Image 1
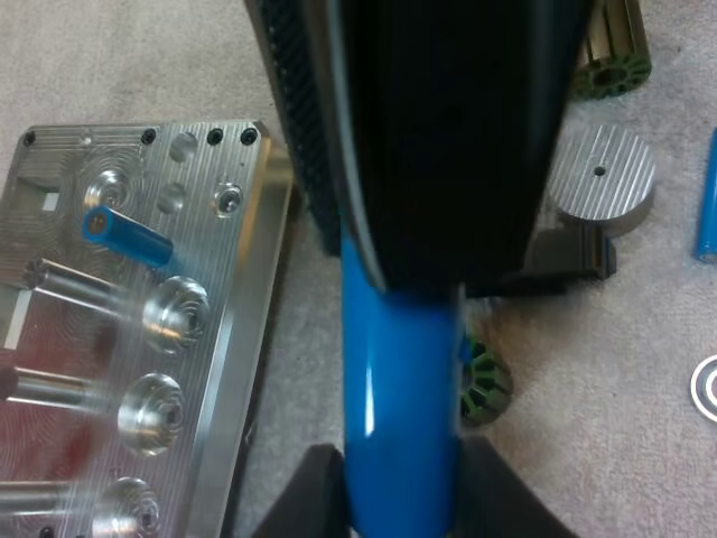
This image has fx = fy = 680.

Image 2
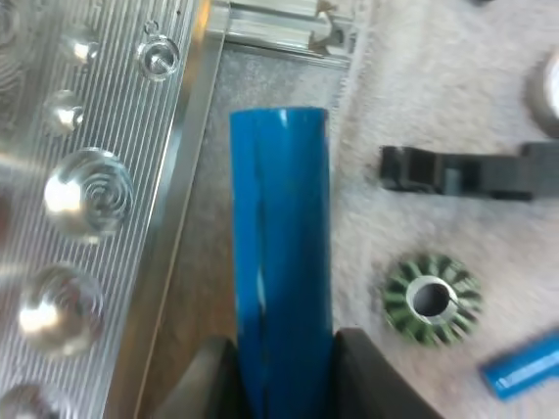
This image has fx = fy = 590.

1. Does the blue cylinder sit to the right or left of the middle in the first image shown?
Left.
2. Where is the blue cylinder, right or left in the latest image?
Right.
